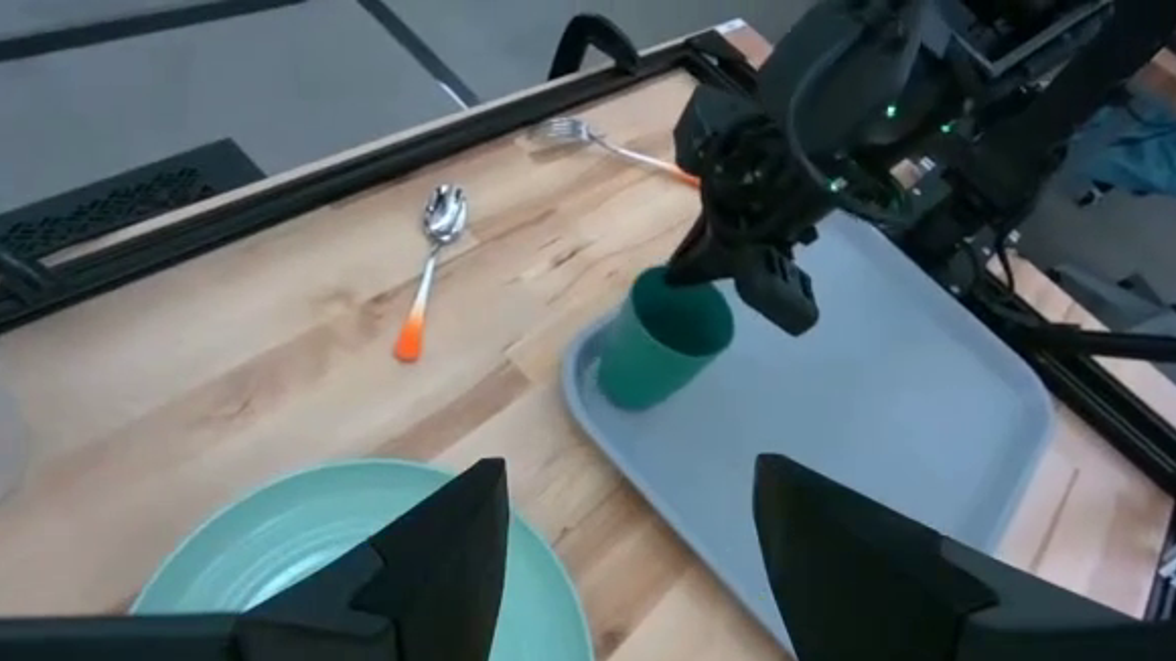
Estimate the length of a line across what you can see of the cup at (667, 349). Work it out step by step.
Physical size ≈ 6.9 cm
Edges: (623, 304), (694, 376)
Size in the image = sqrt((694 - 623)^2 + (376 - 304)^2) = 101 px
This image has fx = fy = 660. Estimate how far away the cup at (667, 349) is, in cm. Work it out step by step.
Depth = focal length * physical size / size in the image = 660 * 6.9 / 101 = 45.1 cm
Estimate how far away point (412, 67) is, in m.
1.97
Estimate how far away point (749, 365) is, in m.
0.58
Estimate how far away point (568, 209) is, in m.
0.62
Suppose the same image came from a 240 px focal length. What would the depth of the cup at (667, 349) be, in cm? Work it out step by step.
Depth = focal length * physical size / size in the image = 240 * 6.9 / 101 = 16.4 cm
